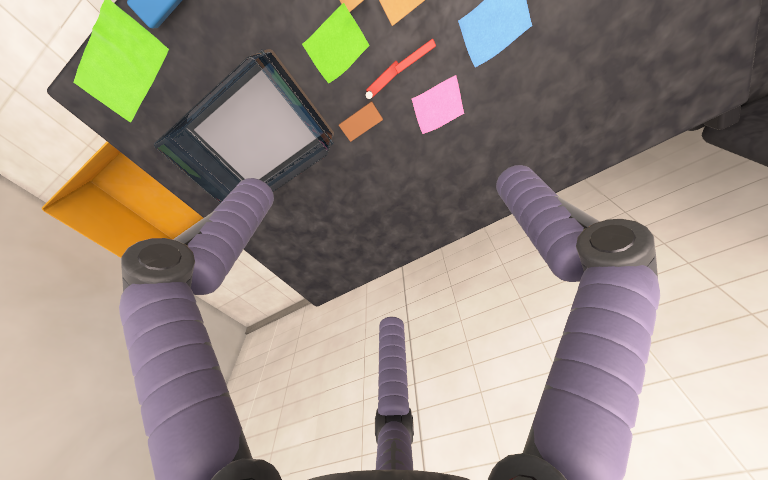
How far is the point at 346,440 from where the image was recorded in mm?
1298

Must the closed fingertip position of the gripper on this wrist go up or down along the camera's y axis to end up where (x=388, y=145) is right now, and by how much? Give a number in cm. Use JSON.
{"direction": "up", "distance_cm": 24.8}

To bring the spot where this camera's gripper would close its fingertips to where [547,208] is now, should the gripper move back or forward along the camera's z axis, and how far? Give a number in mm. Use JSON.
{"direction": "back", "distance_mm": 47}

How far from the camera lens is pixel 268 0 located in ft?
1.88

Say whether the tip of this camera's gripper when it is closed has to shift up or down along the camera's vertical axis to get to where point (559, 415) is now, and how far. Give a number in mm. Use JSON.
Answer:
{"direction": "down", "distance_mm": 28}

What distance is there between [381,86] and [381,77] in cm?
1.8

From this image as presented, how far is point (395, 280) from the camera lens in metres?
1.83

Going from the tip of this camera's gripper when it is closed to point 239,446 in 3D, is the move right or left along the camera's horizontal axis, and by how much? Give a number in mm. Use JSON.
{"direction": "left", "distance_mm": 28}

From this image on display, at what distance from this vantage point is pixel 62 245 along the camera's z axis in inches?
64.96

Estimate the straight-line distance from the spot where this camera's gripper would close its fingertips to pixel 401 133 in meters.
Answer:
0.67

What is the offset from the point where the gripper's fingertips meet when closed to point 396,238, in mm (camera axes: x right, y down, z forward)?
(39, -7, 820)

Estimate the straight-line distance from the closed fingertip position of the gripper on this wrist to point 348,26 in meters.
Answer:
0.65

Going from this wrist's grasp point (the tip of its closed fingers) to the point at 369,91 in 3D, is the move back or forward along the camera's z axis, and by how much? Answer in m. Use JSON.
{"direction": "forward", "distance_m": 0.532}

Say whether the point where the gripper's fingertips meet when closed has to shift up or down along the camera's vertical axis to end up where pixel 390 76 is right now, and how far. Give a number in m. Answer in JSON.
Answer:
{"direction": "up", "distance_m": 0.368}

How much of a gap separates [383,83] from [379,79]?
0.040 ft

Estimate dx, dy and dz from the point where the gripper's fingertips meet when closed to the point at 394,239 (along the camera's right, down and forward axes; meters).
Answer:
(0.033, -0.003, 0.822)

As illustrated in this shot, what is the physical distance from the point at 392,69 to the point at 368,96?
0.250 ft

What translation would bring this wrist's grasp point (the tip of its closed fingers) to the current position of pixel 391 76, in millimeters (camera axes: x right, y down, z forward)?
(16, -368, 523)

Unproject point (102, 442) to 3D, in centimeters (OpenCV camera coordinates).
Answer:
(-139.3, 100.2, 144.2)

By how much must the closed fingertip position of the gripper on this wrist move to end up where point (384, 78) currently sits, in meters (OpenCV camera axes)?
(0.000, -0.365, 0.525)
